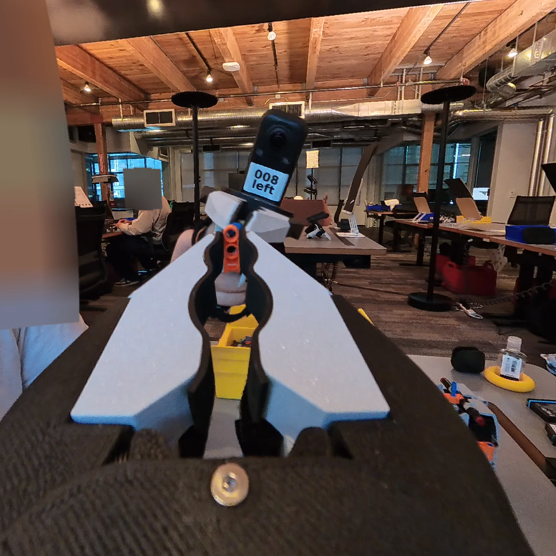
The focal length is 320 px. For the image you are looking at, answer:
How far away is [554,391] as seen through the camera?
0.645m

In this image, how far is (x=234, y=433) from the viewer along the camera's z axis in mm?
477

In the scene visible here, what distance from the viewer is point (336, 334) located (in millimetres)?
86

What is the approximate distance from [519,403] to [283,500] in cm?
69.2

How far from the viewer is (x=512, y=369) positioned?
645 millimetres

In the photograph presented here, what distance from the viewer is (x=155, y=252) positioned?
3.461 metres

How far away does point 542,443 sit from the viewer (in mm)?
510

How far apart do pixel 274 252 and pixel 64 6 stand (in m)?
3.915

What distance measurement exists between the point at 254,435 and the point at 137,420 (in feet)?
1.332

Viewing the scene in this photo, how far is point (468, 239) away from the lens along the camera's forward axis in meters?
3.224

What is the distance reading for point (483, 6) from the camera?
438.8cm

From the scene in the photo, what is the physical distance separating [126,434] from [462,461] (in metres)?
0.061

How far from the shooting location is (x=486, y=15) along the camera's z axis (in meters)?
4.625

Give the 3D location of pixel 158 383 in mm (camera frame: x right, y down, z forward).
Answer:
(-27, 23, 68)

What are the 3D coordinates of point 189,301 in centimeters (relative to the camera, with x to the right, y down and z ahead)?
(-2.7, 0.7, 9.0)

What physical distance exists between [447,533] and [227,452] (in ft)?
1.470

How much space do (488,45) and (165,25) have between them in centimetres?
465.3

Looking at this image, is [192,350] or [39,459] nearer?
[39,459]

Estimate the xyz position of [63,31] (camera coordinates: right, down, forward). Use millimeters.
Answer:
(-2089, -2378, 2718)
